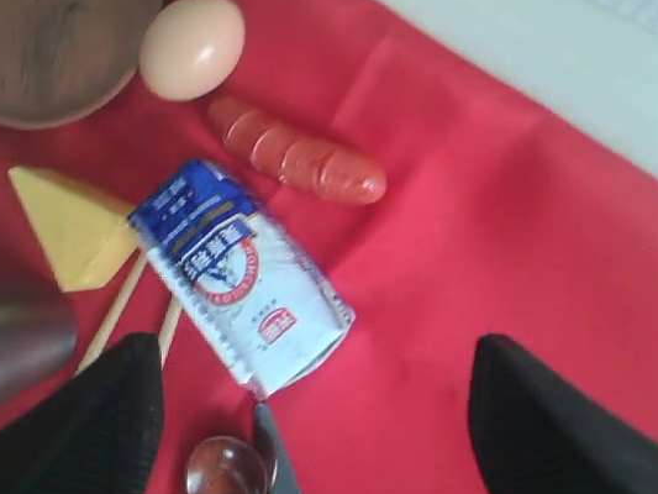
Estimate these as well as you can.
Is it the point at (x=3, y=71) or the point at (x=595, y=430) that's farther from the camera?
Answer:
point at (x=3, y=71)
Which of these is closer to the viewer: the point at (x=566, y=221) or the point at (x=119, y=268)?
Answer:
point at (x=566, y=221)
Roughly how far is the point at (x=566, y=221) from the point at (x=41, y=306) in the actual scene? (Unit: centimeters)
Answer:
25.9
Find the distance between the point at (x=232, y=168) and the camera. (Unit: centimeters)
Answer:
30.7
